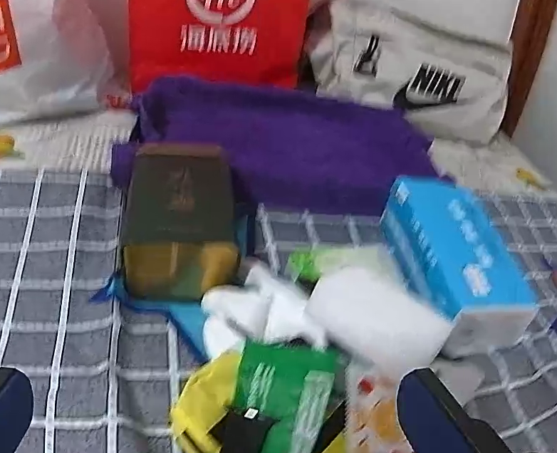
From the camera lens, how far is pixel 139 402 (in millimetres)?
246

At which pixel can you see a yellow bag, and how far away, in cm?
[194,415], 22.6 cm

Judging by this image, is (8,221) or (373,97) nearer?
(8,221)

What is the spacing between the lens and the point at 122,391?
0.24 meters

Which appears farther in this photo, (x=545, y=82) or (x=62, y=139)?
(x=545, y=82)

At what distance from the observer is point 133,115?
0.52 metres

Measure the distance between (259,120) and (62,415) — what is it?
42.2 cm

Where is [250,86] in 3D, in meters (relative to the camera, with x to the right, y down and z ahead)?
(-0.033, -0.184, 0.553)

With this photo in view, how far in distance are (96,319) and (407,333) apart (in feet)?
0.68

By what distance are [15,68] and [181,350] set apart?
1.178 ft

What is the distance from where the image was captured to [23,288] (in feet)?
0.96

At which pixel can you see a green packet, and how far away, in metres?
(281, 415), 0.226 metres

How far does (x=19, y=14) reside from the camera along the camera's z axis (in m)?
0.36

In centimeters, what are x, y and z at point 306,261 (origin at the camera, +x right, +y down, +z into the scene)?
(2.2, 2.7, 33.9)

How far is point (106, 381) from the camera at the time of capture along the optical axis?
0.805ft

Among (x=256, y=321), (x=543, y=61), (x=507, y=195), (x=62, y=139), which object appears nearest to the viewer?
(x=256, y=321)

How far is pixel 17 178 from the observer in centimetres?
35.8

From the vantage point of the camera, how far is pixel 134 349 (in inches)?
10.85

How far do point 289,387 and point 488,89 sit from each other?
0.59 metres
